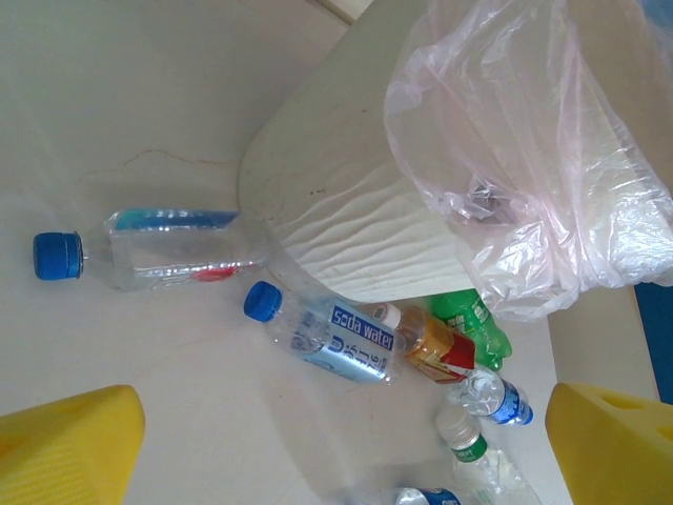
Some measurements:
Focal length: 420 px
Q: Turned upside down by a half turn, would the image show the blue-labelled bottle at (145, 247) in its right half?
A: Yes.
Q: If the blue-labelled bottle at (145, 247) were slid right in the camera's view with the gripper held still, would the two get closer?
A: Yes.
